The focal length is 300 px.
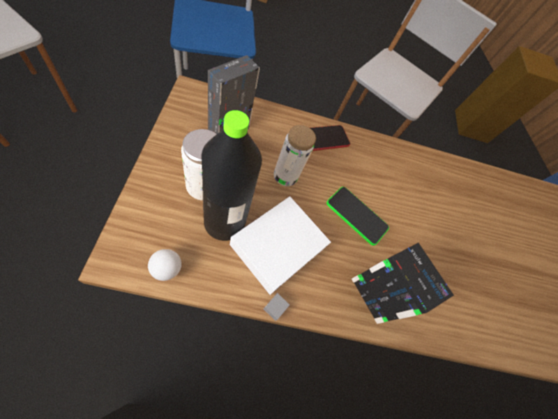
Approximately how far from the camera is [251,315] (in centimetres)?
57.0

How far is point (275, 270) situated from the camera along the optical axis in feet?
1.875

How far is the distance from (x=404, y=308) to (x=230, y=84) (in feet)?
1.707

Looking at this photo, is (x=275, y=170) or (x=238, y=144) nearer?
(x=238, y=144)

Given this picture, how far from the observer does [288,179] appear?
26.75 inches

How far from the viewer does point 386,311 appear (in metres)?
0.570

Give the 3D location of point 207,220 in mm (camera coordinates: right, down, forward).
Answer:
(-135, 20, 566)

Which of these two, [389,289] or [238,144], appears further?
[389,289]

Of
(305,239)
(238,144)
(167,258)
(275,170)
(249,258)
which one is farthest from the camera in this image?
(275,170)

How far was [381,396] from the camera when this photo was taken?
1.425 meters

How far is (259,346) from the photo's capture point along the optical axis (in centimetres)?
141.0

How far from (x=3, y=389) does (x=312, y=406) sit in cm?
124.2

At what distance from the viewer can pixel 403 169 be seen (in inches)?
32.13

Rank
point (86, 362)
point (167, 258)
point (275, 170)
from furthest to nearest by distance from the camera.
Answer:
point (86, 362) → point (275, 170) → point (167, 258)

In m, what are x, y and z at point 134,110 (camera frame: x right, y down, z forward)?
(-0.885, -0.607, 1.848)

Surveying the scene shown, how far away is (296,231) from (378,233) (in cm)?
21.3

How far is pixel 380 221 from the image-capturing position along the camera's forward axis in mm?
715

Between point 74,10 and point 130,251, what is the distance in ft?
7.938

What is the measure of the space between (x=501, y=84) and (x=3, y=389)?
10.303ft

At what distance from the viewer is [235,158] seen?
398 millimetres

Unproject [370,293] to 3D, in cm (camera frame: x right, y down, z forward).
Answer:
(18.2, 16.7, 59.7)

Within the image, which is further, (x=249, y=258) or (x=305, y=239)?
(x=305, y=239)

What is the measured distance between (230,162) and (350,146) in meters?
0.498
